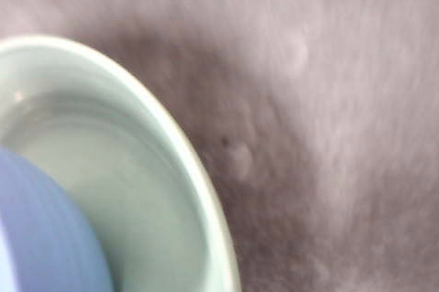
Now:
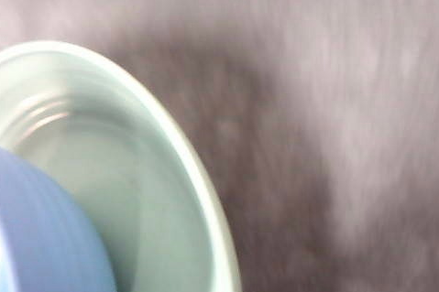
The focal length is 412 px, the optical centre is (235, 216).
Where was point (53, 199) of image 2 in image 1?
moved
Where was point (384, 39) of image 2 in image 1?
out of view
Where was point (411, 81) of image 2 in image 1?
out of view
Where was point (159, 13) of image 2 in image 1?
out of view
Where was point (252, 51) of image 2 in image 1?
out of view
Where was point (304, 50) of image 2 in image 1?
out of view
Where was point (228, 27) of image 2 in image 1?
out of view
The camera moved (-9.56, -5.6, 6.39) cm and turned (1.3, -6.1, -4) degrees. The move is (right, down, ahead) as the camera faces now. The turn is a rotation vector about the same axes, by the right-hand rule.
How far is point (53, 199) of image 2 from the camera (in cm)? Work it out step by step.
Match in image 1: it moved, so can't triangulate
Depth ~ 13.3 cm
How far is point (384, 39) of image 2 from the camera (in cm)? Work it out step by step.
Match in image 1: out of view, so can't triangulate
Depth ~ 14.3 cm
